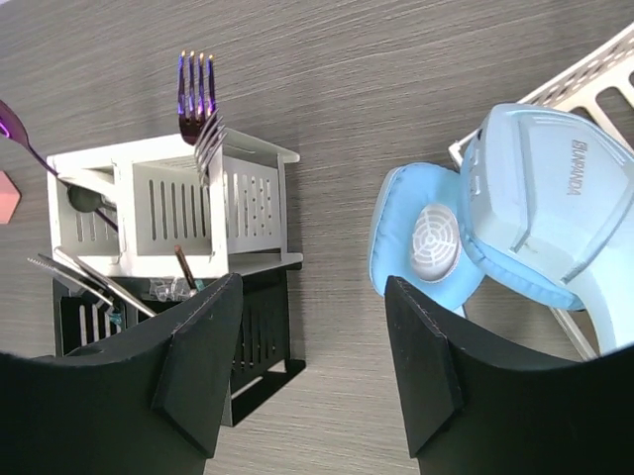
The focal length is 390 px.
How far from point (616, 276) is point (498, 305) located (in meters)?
0.17

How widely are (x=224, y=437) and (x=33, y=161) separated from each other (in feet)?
1.52

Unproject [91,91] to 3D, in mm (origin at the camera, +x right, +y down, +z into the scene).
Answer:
(-294, -189, 497)

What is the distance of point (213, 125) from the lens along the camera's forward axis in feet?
0.83

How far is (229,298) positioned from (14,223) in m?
0.61

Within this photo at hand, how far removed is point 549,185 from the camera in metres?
0.18

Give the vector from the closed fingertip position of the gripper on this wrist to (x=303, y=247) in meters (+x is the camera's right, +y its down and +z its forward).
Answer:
(-0.012, -0.007, 0.242)

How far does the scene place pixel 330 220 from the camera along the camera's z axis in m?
0.38

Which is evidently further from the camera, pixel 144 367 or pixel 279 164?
pixel 279 164

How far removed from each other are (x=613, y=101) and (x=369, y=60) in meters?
0.20

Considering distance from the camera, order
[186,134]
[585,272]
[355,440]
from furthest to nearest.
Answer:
[355,440]
[186,134]
[585,272]

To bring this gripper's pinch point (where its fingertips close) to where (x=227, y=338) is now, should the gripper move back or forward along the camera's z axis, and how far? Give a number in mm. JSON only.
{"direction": "back", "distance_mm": 22}

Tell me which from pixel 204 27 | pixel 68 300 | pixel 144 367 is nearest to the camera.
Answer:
pixel 144 367

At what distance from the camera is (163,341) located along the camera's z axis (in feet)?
0.27

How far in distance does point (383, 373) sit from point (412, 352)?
278mm

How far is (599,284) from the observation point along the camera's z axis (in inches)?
6.35

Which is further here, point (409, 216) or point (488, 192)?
point (409, 216)

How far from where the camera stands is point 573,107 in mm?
296

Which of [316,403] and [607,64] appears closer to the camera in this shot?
[607,64]

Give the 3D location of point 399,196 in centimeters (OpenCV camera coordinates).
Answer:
(5.7, -2.8, 27.2)

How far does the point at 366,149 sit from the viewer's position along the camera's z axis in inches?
14.33

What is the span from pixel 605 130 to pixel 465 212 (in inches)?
6.92

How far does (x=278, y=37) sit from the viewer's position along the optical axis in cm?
39.4

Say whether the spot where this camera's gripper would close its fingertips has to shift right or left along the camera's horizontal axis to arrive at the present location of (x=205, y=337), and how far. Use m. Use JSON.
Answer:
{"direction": "left", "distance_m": 0.027}

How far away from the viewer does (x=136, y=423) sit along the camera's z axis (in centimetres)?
6.5

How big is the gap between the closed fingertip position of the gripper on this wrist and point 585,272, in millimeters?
118

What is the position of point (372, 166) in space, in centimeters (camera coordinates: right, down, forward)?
(5.1, -6.6, 36.2)
